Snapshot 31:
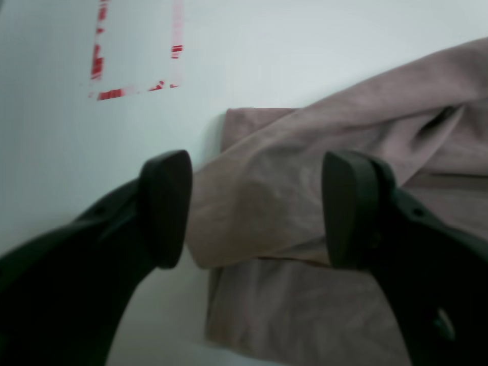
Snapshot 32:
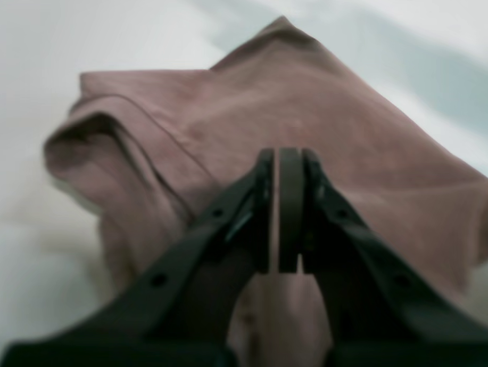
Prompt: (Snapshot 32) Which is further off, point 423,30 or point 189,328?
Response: Point 423,30

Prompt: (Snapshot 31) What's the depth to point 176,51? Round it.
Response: Approximately 24 cm

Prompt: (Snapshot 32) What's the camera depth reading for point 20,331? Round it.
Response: Approximately 19 cm

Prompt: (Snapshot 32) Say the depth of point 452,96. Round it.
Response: Approximately 20 cm

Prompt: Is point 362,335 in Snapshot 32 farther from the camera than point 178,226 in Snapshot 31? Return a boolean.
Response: False

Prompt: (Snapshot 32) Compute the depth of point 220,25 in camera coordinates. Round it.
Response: Approximately 28 cm

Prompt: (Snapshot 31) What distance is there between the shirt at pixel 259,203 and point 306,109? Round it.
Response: Approximately 7 cm

